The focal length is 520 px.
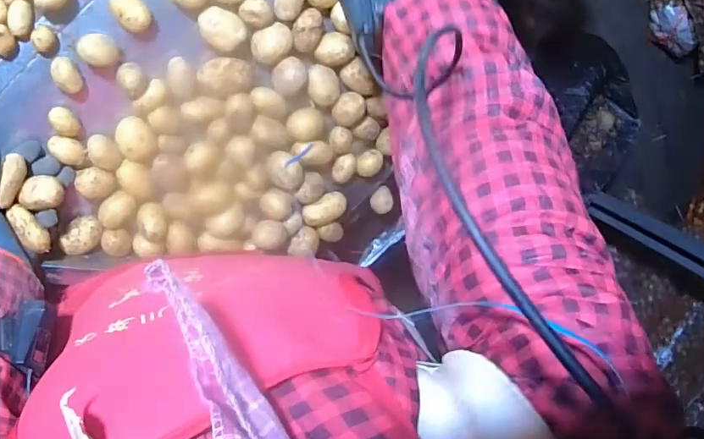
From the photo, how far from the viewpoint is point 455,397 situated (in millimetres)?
242

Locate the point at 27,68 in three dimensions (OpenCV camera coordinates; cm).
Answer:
(-33.1, -14.7, 44.4)

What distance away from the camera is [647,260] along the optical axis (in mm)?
1771

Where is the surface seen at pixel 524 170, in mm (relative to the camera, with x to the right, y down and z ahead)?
(102, -24, 294)

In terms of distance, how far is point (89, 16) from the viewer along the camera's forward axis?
45.2cm

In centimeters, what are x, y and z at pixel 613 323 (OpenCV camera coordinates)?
(13.1, 5.6, 23.4)

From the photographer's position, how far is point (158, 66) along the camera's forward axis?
19.48 inches

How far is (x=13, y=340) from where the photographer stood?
15.35 inches

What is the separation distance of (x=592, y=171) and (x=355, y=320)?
4.960 ft

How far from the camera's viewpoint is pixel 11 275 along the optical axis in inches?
16.38

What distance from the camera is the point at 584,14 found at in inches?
61.54

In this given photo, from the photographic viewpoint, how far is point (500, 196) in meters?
0.291

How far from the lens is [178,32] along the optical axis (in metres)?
0.498
